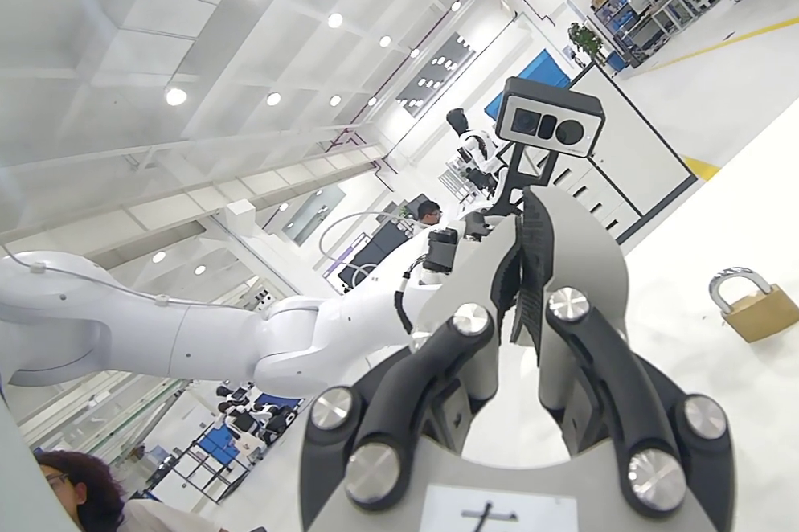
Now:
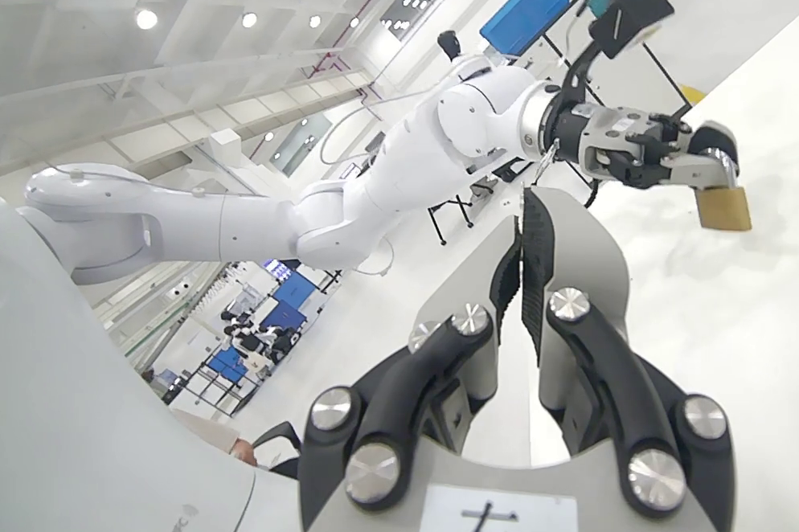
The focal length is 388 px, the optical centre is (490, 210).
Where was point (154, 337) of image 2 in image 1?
[149, 411]
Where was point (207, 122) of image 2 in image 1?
[225, 193]
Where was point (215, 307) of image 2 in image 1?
[209, 383]
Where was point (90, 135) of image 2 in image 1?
[109, 203]
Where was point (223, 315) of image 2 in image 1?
[219, 390]
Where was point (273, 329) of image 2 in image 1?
[269, 408]
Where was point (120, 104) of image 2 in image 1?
[142, 175]
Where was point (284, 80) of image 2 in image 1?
[303, 154]
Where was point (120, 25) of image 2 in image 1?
[151, 101]
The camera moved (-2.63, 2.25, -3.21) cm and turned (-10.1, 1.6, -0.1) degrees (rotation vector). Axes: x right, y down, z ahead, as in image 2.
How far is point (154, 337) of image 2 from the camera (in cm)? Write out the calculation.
Same point in image 1: (149, 411)
Lens distortion: too large to triangulate
Depth by eye ≈ 422.4 cm
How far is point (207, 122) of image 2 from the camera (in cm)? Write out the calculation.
Same point in image 1: (225, 193)
Lens distortion: too large to triangulate
Depth by eye ≈ 450.0 cm
